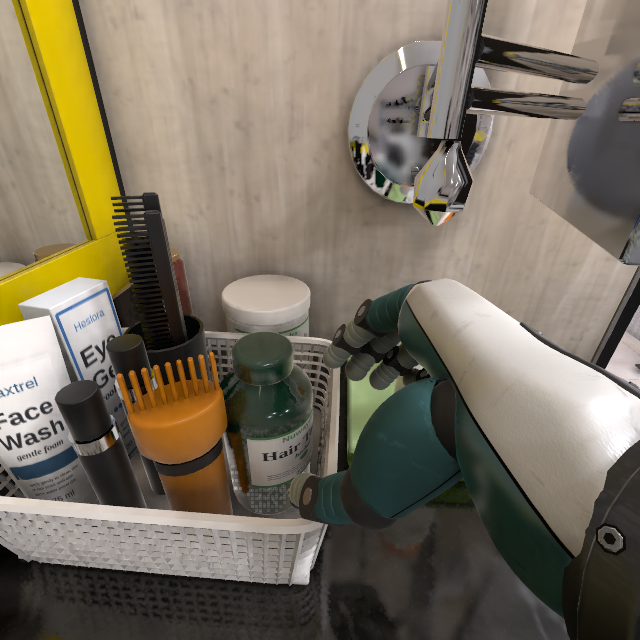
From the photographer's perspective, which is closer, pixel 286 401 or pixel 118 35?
pixel 286 401

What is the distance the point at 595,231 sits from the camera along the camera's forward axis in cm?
16.3

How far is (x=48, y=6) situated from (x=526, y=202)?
456 millimetres

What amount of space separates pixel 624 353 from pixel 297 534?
2554 millimetres

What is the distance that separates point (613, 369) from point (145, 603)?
237.2 cm

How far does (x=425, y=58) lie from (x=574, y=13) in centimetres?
12.4

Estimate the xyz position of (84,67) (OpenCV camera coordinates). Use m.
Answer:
(-0.214, -0.229, 0.312)

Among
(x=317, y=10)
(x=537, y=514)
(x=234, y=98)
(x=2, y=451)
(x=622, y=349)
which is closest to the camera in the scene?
(x=537, y=514)

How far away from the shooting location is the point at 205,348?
0.311 m

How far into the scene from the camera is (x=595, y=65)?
16.9cm

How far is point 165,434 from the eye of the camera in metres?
0.192

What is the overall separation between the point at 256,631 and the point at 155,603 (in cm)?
7.0

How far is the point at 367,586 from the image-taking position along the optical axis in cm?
23.8

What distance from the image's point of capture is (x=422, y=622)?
22.1 centimetres

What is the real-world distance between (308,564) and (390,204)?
329 mm

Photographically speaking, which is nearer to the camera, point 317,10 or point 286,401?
point 286,401

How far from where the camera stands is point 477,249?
386 mm

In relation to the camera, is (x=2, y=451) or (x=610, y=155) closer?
(x=610, y=155)

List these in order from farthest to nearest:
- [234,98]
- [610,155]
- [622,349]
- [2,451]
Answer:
[622,349]
[234,98]
[2,451]
[610,155]

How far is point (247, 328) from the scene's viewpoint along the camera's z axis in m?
0.349

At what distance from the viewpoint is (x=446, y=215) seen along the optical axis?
0.152 meters

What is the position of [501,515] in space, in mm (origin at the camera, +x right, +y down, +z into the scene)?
(37, 40, 70)

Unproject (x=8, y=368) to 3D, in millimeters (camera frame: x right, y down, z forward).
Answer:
(-181, 28, 200)
